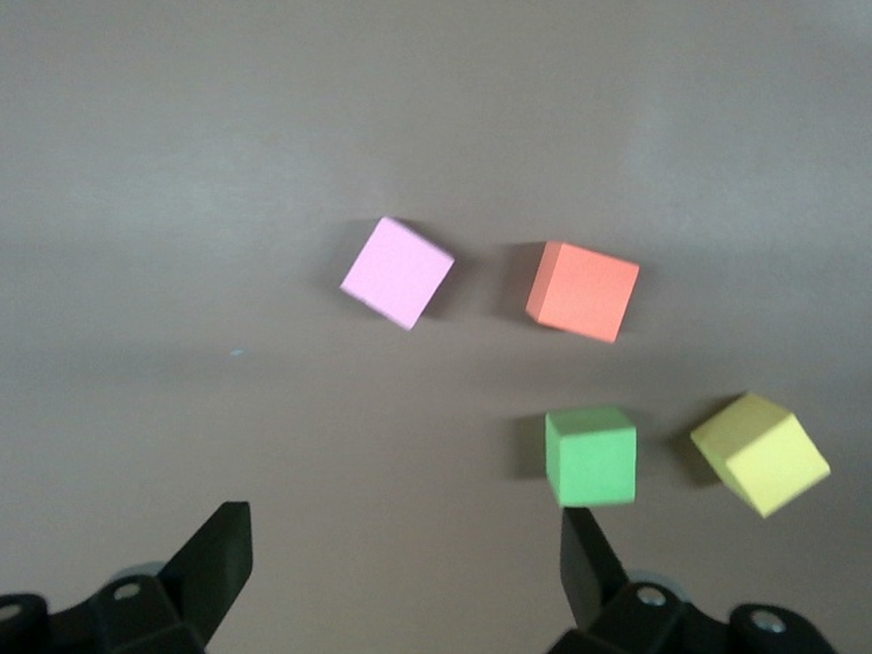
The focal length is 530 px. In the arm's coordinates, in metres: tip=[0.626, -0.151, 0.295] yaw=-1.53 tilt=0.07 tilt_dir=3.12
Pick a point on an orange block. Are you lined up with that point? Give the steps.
Orange block: pixel (582, 286)
Spot straight below the gripper: (429, 350)
Offset right in the image ≈ 0.114 m
Offset up in the image ≈ 0.056 m
Image right, in the arm's axes = (cos(yaw), sin(yaw)) = (cos(-1.53), sin(-1.53)) = (0.041, -0.999)
Image up, in the arm's axes = (-sin(yaw), cos(yaw)) = (0.999, 0.041)
Move = offset right × image right + offset up × image up = 0.114 × (0.041, -0.999) + 0.056 × (0.999, 0.041) = (0.061, -0.112) m
New position = tip + move = (0.626, -0.151) + (0.061, -0.112) = (0.687, -0.263) m
Distance to move = √(0.061² + (-0.112)²) = 0.128 m
Lined up (within 0.02 m)? 0.128 ≥ 0.02, so no
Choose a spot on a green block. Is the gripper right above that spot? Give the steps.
Green block: pixel (589, 442)
Spot straight below the gripper: (429, 350)
Offset right in the image ≈ 0.123 m
Offset up in the image ≈ -0.064 m
Image right, in the arm's axes = (cos(yaw), sin(yaw)) = (cos(-1.53), sin(-1.53)) = (0.041, -0.999)
Image up, in the arm's axes = (-sin(yaw), cos(yaw)) = (0.999, 0.041)
Move = offset right × image right + offset up × image up = 0.123 × (0.041, -0.999) + (-0.064) × (0.999, 0.041) = (-0.059, -0.126) m
New position = tip + move = (0.626, -0.151) + (-0.059, -0.126) = (0.567, -0.277) m
Distance to move = √((-0.059)² + (-0.126)²) = 0.139 m
Lined up (within 0.02 m)? 0.139 ≥ 0.02, so no
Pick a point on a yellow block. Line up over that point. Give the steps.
Yellow block: pixel (755, 443)
Spot straight below the gripper: (429, 350)
Offset right in the image ≈ 0.254 m
Offset up in the image ≈ -0.069 m
Image right, in the arm's axes = (cos(yaw), sin(yaw)) = (cos(-1.53), sin(-1.53)) = (0.041, -0.999)
Image up, in the arm's axes = (-sin(yaw), cos(yaw)) = (0.999, 0.041)
Move = offset right × image right + offset up × image up = 0.254 × (0.041, -0.999) + (-0.069) × (0.999, 0.041) = (-0.059, -0.257) m
New position = tip + move = (0.626, -0.151) + (-0.059, -0.257) = (0.567, -0.408) m
Distance to move = √((-0.059)² + (-0.257)²) = 0.264 m
Lined up before moving (within 0.02 m)? 0.264 ≥ 0.02, so no
